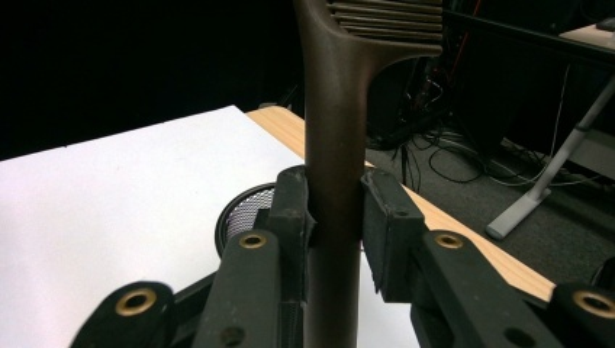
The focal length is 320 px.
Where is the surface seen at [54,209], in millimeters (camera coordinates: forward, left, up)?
(321, 259, -36)

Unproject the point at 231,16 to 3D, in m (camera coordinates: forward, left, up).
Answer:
(0.831, 0.198, 0.419)

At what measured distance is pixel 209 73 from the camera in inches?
33.78

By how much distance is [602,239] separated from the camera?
1.273 m

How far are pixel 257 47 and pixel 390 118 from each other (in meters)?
0.916

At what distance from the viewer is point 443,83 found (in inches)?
70.38

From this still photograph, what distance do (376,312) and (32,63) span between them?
722mm

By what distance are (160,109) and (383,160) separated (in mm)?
1133

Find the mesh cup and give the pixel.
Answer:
(242, 213)

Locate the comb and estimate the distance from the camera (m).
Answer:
[334,131], 0.080 m

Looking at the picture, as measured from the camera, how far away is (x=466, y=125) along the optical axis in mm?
1682

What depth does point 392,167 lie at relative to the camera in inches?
62.20

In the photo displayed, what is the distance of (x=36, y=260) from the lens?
0.273m

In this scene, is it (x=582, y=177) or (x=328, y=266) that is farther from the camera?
(x=582, y=177)

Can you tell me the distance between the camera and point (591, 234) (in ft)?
4.243

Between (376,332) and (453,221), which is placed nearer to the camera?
(376,332)

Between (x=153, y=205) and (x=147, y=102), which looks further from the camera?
(x=147, y=102)

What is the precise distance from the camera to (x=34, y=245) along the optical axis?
0.285 meters

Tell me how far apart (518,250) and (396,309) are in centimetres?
120.2
